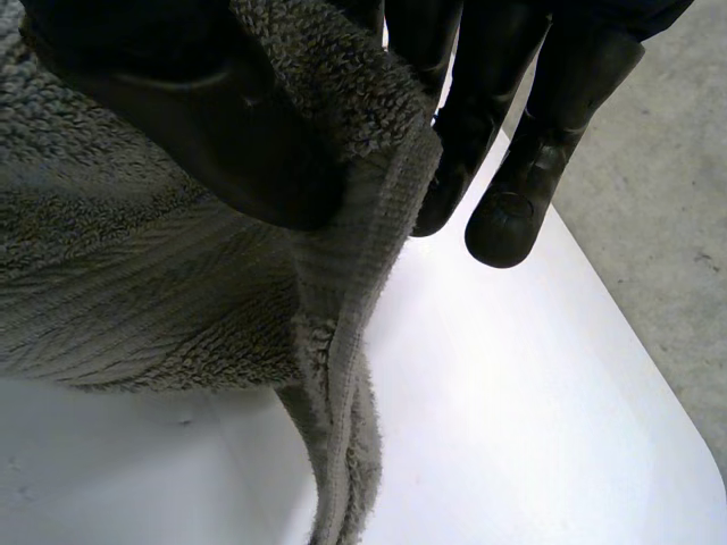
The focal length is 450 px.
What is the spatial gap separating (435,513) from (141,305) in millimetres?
153

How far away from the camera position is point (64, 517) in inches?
4.57

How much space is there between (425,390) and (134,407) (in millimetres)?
143

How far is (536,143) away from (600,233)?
1.666 feet

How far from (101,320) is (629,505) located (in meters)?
0.365

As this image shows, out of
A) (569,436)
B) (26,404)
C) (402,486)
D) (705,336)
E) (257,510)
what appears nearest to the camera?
(26,404)

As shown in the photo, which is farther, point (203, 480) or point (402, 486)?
point (402, 486)

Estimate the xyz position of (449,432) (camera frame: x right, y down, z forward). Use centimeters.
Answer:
(4.6, 8.4, 23.1)

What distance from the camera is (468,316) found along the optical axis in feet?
0.979

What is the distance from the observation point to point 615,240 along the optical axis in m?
0.555

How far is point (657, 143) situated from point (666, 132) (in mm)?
14

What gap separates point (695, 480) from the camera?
448mm

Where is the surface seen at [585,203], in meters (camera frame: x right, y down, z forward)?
(0.288, -0.083, 0.566)

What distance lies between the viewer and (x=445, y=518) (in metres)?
0.201

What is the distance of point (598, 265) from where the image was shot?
572 millimetres

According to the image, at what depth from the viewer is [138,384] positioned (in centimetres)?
14.1

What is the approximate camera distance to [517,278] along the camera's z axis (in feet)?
1.256

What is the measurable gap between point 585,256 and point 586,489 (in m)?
0.359

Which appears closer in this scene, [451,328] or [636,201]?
[451,328]

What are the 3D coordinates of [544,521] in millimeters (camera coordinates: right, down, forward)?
(103, 141, 247)

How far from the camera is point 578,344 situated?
1.322 feet

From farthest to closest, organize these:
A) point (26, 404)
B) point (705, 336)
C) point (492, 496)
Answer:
point (705, 336) > point (492, 496) > point (26, 404)

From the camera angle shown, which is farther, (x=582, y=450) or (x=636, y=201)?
(x=636, y=201)
